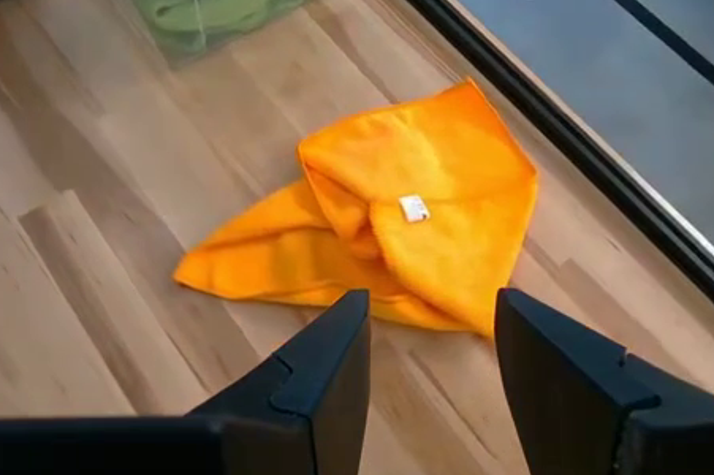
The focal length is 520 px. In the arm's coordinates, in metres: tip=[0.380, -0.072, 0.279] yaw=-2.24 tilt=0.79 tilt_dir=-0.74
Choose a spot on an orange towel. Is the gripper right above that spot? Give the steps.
Orange towel: at (391, 230)
Spot straight below the gripper: (378, 413)
Offset right in the image ≈ 0.005 m
Offset up in the image ≈ 0.123 m
Image right, in the arm's axes = (cos(yaw), sin(yaw)) = (cos(-2.24), sin(-2.24)) = (-0.620, -0.784)
Image up, in the arm's axes = (-sin(yaw), cos(yaw)) = (0.784, -0.620)
Move = offset right × image right + offset up × image up = 0.005 × (-0.620, -0.784) + 0.123 × (0.784, -0.620) = (0.093, -0.080) m
Target = tip + move = (0.380, -0.072) + (0.093, -0.080) = (0.473, -0.152) m
Length of the move = √(0.093² + (-0.080)²) = 0.123 m
Lined up (within 0.02 m)? 0.123 ≥ 0.02, so no
